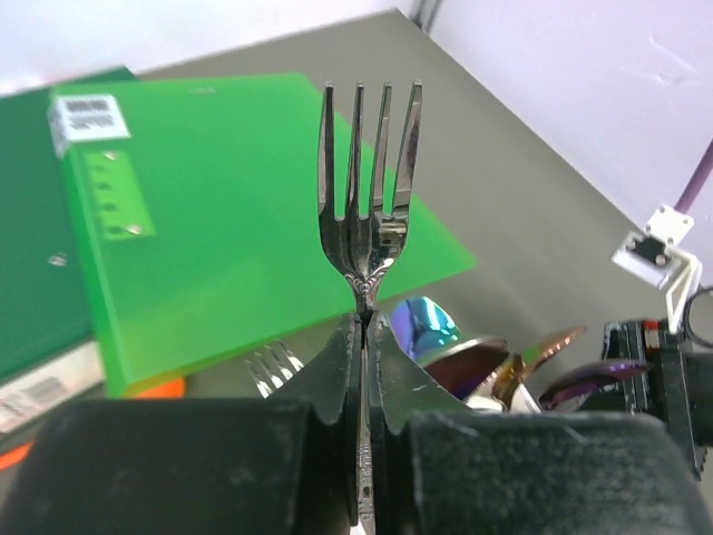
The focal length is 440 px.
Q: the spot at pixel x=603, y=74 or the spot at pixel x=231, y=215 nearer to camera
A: The spot at pixel x=231, y=215
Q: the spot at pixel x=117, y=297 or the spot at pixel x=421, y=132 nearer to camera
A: The spot at pixel x=117, y=297
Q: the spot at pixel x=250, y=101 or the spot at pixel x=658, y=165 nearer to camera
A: The spot at pixel x=250, y=101
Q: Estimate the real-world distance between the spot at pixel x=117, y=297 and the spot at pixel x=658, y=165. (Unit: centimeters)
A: 57.3 cm
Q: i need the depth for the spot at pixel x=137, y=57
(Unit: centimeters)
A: 44.6 cm
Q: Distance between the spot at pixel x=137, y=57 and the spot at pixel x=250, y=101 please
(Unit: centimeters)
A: 13.8 cm
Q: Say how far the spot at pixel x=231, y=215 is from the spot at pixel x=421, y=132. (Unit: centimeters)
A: 28.3 cm
